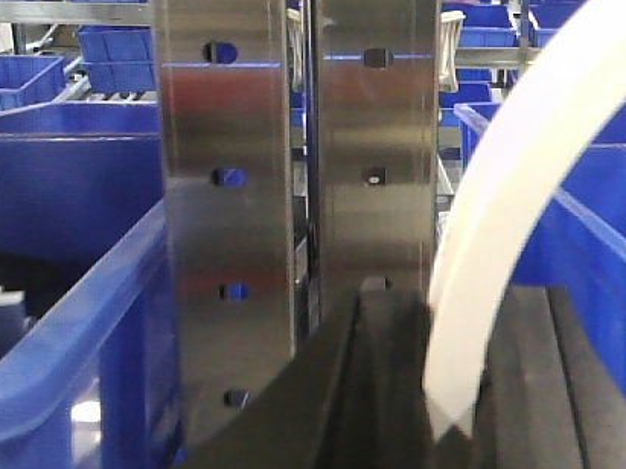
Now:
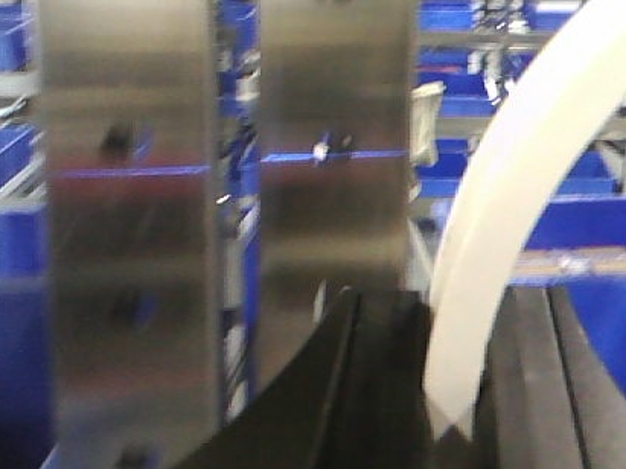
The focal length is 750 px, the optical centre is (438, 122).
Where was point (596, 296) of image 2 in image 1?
[605, 161]
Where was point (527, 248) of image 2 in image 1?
hidden
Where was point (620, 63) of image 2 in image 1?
moved
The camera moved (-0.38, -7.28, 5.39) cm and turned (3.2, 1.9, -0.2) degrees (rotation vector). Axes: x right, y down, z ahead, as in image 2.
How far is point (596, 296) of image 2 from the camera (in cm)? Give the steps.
In image 1: (605, 161)
Lens distortion: small
With the camera's turn undone = (605, 161) rotated by (-3.2, -1.9, 0.2) degrees = (580, 203)
Parallax in y = 203 - 296 = -93 px
Pixels from centre = 203 - 122 = 81 px
Depth = (focal length × move down - pixels from centre × move ahead) / parallax = (750 × (-7.28) - 81 × 5.39) / (-93) = (-5460 - 436.59) / (-93) = -5896.59 / (-93) = 63.4 cm
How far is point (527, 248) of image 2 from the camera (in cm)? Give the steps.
In image 1: hidden, so can't triangulate
Estimated depth ≈ 97.2 cm
